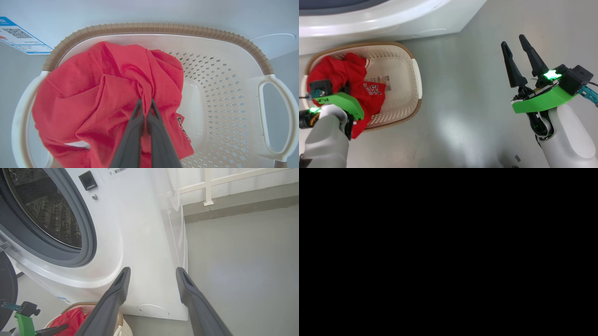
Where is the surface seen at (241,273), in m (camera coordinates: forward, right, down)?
(0.419, 0.341, 0.084)

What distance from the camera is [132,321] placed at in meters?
0.41

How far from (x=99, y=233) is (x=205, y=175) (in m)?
0.73

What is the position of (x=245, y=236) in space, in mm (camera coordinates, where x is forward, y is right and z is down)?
(539, 458, -69)

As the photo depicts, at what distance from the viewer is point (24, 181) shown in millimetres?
332

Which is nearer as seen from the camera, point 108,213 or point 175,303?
point 108,213

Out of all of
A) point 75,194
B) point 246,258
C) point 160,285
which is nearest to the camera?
point 75,194

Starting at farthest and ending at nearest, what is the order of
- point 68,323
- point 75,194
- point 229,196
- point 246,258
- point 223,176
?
point 229,196 → point 223,176 → point 246,258 → point 68,323 → point 75,194

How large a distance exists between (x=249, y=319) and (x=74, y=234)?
661mm

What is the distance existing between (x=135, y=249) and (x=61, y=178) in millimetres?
147

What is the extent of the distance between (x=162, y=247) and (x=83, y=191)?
14.2 cm

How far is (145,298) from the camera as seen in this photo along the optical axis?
0.975 ft

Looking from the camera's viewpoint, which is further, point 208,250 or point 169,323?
point 208,250

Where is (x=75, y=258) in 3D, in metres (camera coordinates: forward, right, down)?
(0.278, -0.181, 0.020)

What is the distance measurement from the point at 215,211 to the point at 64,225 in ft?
2.60

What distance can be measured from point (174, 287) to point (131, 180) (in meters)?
0.20

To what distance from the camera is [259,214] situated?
0.61m

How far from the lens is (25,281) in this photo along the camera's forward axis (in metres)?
0.90

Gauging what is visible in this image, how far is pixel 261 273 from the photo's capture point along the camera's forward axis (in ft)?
1.28

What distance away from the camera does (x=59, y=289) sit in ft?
1.29

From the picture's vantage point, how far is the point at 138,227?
16.2 centimetres

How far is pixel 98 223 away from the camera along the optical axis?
0.641 ft

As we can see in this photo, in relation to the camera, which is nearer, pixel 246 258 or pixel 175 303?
pixel 175 303
